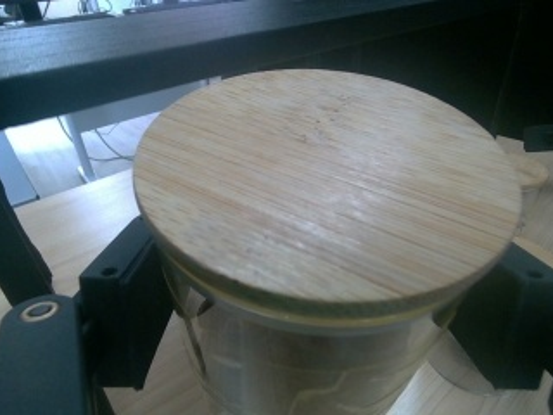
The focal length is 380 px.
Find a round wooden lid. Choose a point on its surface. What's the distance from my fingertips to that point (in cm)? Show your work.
Where the fingertips would meet: pixel (301, 232), depth: about 11.4 cm
Round wooden lid: pixel (329, 194), depth: about 6.4 cm
Forward = object depth - fingertip depth = 6.4 - 11.4 = -5.0 cm
Right of the fingertips: about 0.1 cm
Down from the fingertips: about -1.0 cm
Straight-line distance = sqrt(forward^2 + right^2 + down^2) = sqrt((-5.0)^2 + 0.1^2 + (-1.0)^2) = 5.1 cm
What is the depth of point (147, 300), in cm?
7.6
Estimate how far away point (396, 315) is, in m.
0.052
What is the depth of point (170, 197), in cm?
6.3
